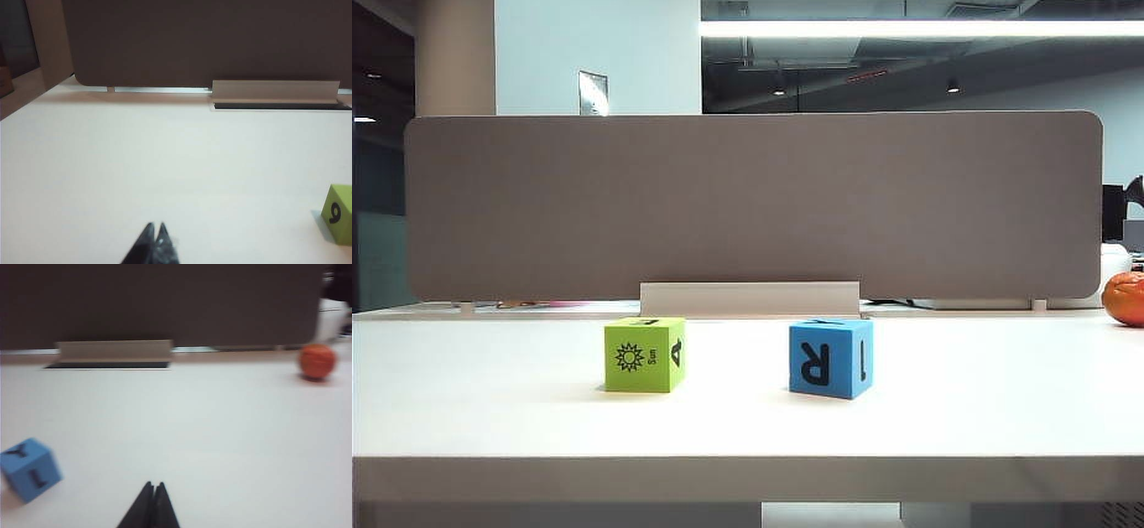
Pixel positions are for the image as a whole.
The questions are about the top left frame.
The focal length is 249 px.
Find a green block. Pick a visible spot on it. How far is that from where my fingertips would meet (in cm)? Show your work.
Where the fingertips would meet: at (156, 232), depth ≈ 9.5 cm
Green block: at (339, 212), depth ≈ 28.4 cm
Forward = object depth − fingertip depth = 28.4 − 9.5 = 18.9 cm
Right of the fingertips ≈ 18.9 cm
Down from the fingertips ≈ 5.3 cm
Straight-line distance = √(forward² + right² + down²) = √(18.9² + 18.9² + 5.3²) = 27.2 cm
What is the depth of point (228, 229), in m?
0.307
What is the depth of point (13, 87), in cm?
321.3
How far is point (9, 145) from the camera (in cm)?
49.1
